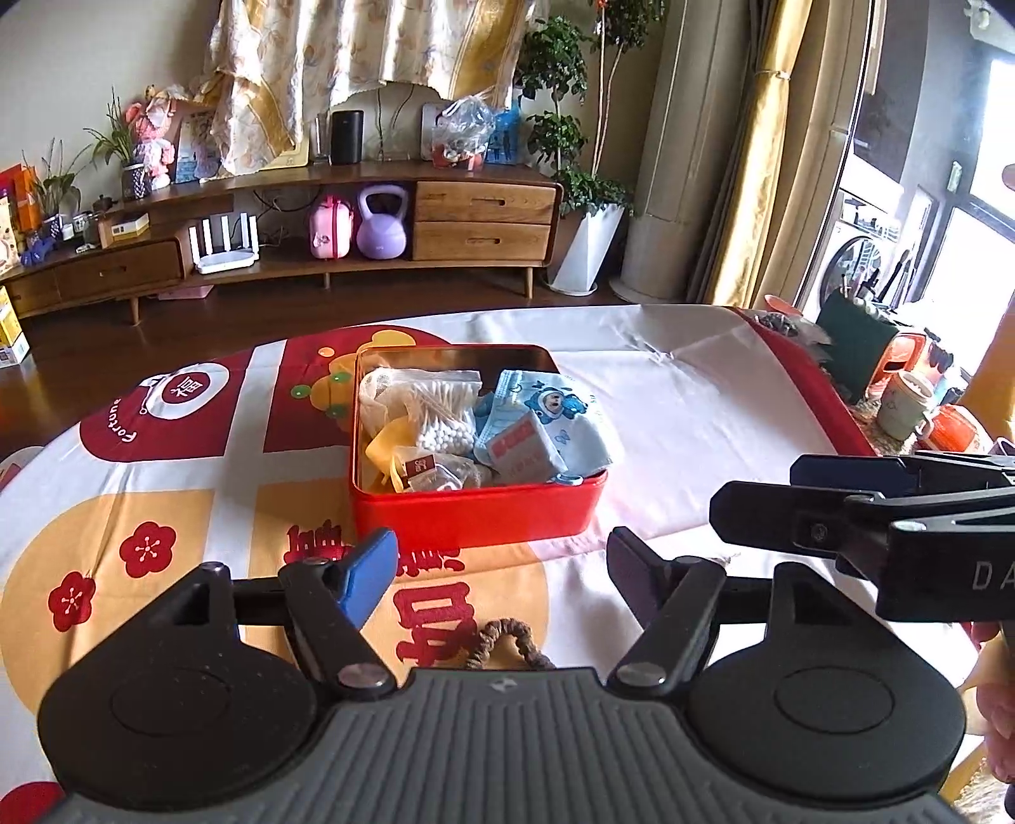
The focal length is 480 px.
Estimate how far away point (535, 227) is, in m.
1.586
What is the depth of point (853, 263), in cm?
162.8
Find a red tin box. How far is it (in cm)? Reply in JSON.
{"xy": [476, 514], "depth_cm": 31.2}
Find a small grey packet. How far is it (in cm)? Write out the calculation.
Position in the image: (523, 447)
Opposite edges: (505, 428), (538, 482)
Span in the image = sqrt((538 - 505)**2 + (482 - 428)**2) = 63 px
Real span ~ 4.5 cm
Distance from the camera = focal length * real span / span in the image = 480 * 4.5 / 63 = 34.3 cm
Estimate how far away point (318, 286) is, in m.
1.655
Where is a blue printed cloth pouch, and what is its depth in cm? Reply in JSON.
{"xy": [559, 405], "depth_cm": 35.2}
